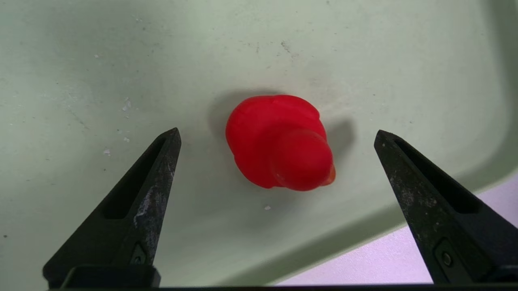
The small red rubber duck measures 1.7 inches across.
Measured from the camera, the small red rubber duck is 4.5 inches away.
